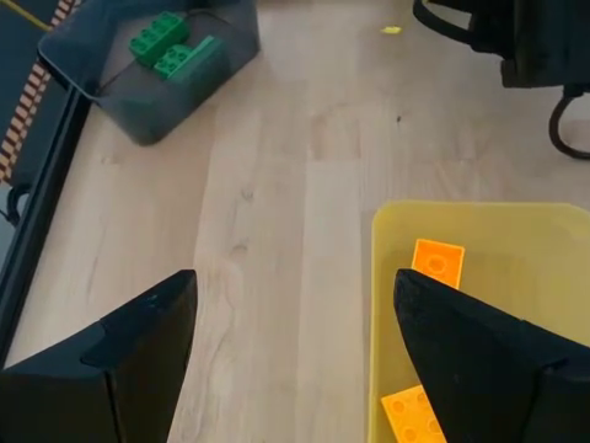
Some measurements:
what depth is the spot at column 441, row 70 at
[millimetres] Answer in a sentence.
The spot at column 441, row 70 sits 377 millimetres from the camera.
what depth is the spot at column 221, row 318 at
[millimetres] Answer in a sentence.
The spot at column 221, row 318 sits 306 millimetres from the camera.
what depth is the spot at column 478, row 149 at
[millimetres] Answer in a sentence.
The spot at column 478, row 149 sits 338 millimetres from the camera.
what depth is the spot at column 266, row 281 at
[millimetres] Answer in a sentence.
The spot at column 266, row 281 sits 315 millimetres from the camera.
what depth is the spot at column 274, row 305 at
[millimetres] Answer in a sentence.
The spot at column 274, row 305 sits 305 millimetres from the camera.
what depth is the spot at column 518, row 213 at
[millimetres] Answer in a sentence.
The spot at column 518, row 213 sits 251 millimetres from the camera.
